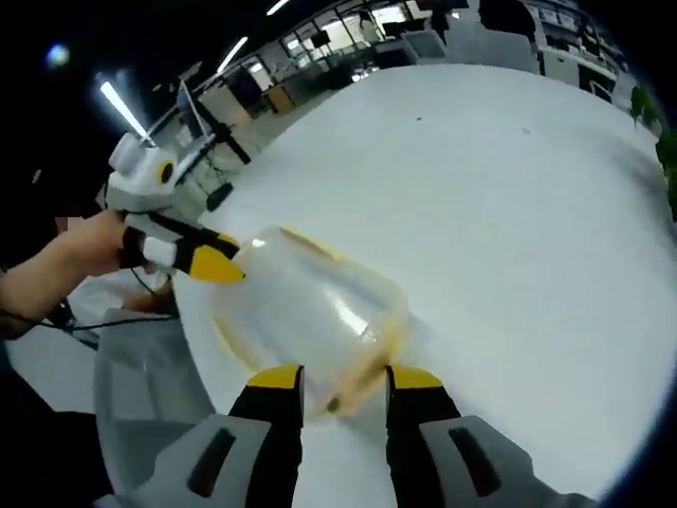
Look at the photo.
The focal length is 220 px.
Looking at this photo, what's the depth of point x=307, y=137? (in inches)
Around 20.9 in.
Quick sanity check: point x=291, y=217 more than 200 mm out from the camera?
Yep.
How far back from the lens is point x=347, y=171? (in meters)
0.350 m.
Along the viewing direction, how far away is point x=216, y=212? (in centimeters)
Estimated at 53.3 cm.
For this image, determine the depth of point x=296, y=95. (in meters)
It's roughly 3.711 m from the lens.
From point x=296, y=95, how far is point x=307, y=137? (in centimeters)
I'd say 455.3 cm.
